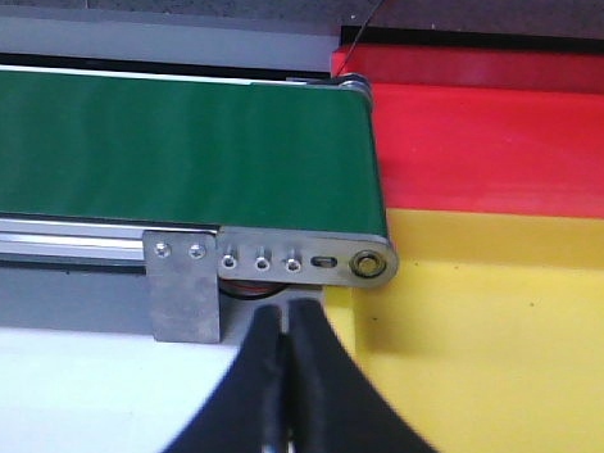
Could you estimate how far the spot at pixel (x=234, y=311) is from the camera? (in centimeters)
Roughly 34.1cm

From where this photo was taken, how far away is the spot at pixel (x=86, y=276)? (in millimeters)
Roughly 362mm

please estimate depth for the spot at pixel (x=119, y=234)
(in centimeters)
Roughly 29.0cm

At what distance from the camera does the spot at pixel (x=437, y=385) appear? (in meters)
Roughly 0.303m

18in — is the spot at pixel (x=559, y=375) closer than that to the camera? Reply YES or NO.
YES

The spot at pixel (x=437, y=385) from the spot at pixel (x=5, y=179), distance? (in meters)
Roughly 0.233m

